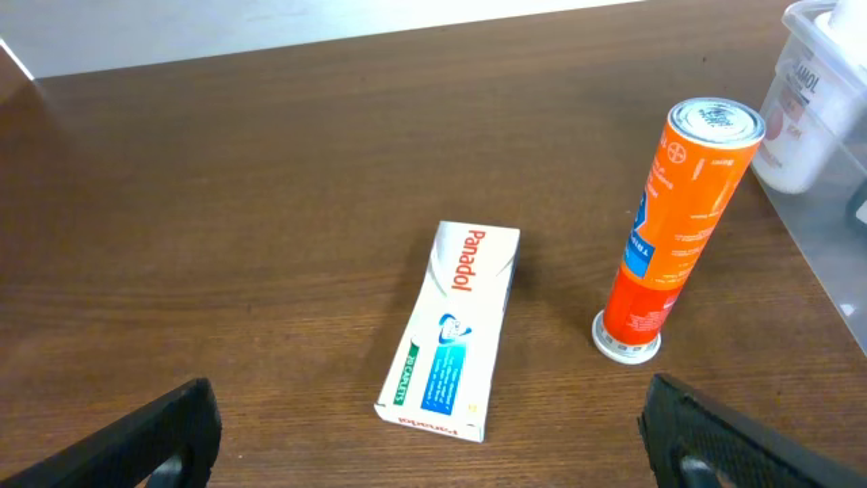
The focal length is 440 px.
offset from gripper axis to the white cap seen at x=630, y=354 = right 10 cm, down 8 cm
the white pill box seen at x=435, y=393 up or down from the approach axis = down
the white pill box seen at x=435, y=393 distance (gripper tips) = 11 cm
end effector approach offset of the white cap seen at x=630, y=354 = 11 cm
